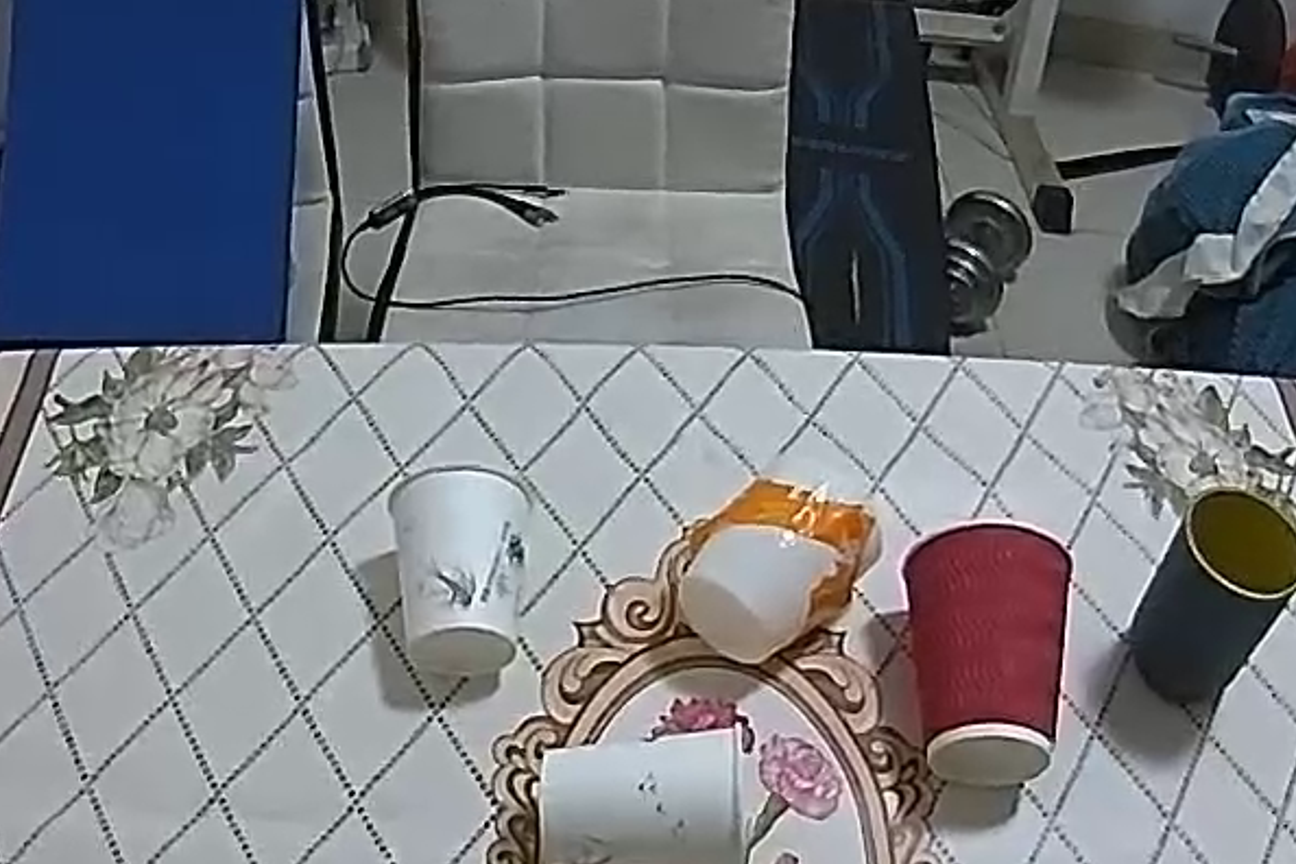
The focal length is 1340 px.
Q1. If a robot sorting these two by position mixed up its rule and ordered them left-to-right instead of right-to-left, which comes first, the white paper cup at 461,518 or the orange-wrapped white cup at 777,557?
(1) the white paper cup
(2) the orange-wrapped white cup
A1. 1

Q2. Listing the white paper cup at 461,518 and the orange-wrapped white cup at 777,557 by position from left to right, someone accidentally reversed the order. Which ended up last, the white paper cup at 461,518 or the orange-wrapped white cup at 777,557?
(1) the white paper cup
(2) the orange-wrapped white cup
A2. 1

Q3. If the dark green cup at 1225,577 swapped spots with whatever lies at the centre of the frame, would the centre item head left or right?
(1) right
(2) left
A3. 1

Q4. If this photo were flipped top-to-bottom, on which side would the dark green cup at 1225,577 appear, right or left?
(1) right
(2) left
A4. 1

